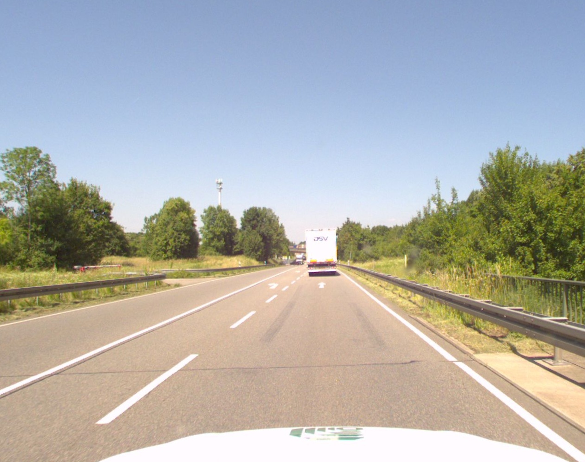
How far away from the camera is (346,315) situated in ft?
38.1

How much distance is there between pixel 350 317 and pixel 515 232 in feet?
24.5

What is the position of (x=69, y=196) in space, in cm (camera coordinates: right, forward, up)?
(-2282, 4842, 336)

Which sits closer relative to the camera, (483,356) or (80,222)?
(483,356)

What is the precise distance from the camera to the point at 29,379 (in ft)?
19.9

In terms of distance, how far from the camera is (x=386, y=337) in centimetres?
833

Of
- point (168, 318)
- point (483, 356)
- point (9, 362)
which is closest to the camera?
point (483, 356)

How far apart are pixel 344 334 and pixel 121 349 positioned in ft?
13.3

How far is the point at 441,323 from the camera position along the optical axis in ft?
30.3

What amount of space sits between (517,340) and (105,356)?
655 centimetres

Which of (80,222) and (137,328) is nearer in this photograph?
(137,328)

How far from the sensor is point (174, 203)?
2963 inches

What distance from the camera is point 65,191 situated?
160 feet

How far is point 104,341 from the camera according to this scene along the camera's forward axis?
8.76 meters

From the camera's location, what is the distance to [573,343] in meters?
4.76

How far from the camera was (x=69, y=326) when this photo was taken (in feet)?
35.4

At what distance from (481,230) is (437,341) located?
10466mm

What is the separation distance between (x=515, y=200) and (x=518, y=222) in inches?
57.9

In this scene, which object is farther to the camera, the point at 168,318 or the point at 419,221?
the point at 419,221

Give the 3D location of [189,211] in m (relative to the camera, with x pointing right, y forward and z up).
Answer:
(-17.45, 79.28, 3.21)

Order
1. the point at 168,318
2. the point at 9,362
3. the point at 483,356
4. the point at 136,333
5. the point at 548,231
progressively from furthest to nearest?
the point at 548,231 > the point at 168,318 > the point at 136,333 > the point at 9,362 > the point at 483,356

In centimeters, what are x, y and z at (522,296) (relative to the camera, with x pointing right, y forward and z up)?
(403, 759, -113)

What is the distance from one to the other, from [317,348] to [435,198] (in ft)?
67.2
